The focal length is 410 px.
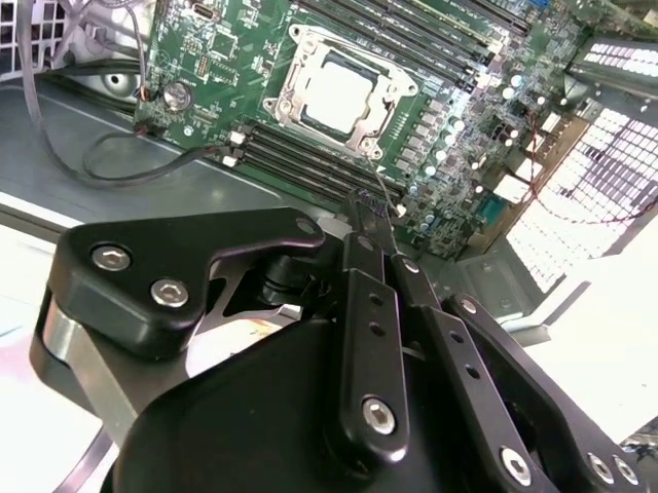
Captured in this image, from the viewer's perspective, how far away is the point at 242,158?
1.080 ft

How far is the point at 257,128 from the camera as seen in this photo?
1.058ft

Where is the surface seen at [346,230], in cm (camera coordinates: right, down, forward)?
(0.6, -0.5, 13.8)

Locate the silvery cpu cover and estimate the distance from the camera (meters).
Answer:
(291, 87), 0.305 meters

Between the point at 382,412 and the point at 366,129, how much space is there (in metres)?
0.27

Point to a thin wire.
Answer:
(382, 185)

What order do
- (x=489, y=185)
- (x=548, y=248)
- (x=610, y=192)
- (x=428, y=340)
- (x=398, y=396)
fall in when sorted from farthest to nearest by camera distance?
(x=489, y=185) → (x=548, y=248) → (x=610, y=192) → (x=428, y=340) → (x=398, y=396)

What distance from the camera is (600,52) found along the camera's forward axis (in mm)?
265

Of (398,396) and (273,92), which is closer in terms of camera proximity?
(398,396)

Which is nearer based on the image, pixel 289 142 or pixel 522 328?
pixel 522 328

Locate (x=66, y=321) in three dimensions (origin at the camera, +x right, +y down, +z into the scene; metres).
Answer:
(-0.048, 0.014, 0.074)

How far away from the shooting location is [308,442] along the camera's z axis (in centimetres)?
6.3

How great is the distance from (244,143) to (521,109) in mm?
215

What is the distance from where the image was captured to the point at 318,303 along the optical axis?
0.11 metres

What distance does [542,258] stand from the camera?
275mm

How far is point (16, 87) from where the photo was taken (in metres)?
0.28

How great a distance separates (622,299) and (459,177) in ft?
0.50

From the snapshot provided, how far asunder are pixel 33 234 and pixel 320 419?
0.678ft

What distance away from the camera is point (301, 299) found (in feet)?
0.38
